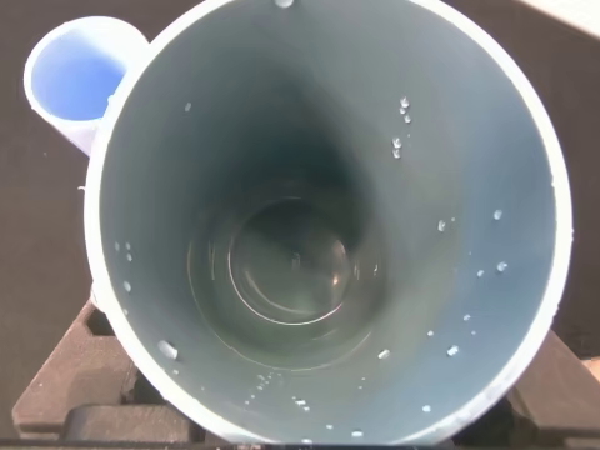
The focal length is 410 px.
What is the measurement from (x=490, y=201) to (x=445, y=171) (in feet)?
0.053

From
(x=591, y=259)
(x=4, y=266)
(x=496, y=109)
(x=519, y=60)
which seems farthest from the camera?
(x=519, y=60)

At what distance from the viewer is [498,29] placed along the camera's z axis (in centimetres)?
39.3

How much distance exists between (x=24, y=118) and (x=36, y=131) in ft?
0.063

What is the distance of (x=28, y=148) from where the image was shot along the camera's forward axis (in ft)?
1.061

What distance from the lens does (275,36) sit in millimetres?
87

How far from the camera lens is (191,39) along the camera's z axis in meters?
0.076

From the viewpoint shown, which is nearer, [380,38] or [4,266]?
[380,38]

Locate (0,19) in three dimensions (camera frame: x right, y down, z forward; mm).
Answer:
(-284, -196, 362)

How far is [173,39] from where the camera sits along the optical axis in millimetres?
72

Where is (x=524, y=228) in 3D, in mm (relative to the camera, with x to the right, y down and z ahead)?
(42, 1, 80)

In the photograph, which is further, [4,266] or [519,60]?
[519,60]

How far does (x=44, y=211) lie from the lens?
12.06 inches

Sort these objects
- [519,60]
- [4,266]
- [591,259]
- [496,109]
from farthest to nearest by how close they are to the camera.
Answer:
[519,60] > [591,259] > [4,266] > [496,109]

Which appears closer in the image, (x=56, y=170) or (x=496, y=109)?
(x=496, y=109)

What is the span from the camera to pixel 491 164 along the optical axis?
0.286 feet

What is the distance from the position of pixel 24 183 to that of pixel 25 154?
0.027m

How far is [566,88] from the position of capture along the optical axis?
14.88 inches

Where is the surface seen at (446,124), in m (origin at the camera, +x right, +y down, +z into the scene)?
(0.033, -0.023, 0.094)

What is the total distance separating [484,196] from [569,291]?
28.7 centimetres

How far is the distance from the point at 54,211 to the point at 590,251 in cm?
42.3

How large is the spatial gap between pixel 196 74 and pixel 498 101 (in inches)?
2.35

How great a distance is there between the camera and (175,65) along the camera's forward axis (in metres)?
0.077
